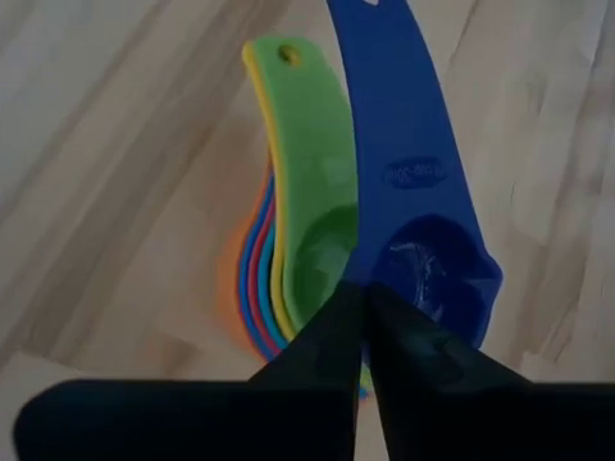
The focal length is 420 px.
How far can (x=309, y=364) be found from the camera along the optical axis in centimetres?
6.3

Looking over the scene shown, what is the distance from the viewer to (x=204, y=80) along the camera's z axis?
0.206 m

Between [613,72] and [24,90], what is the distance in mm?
454

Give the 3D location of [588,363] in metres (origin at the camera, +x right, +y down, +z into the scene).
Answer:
(0.218, 0.103, 0.306)

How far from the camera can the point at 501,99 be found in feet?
0.976

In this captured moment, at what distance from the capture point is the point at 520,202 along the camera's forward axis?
29.4 centimetres

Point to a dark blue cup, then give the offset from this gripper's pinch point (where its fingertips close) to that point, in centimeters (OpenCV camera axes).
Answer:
(411, 192), offset (1.3, -3.1, 0.6)

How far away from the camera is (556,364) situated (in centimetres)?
29.0

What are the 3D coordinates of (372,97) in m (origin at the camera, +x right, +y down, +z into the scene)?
(0.018, -0.037, 0.116)

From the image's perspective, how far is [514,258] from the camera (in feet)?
0.931

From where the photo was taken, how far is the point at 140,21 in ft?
0.643

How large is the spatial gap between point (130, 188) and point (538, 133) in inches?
11.49

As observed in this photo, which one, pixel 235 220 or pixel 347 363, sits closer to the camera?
pixel 347 363

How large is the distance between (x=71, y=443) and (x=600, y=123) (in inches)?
17.12

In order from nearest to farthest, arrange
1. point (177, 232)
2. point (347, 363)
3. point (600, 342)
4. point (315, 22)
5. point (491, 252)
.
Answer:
point (347, 363) < point (177, 232) < point (315, 22) < point (491, 252) < point (600, 342)

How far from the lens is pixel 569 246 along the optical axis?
312mm

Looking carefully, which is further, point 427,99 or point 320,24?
point 320,24

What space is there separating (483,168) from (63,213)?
24.8 cm
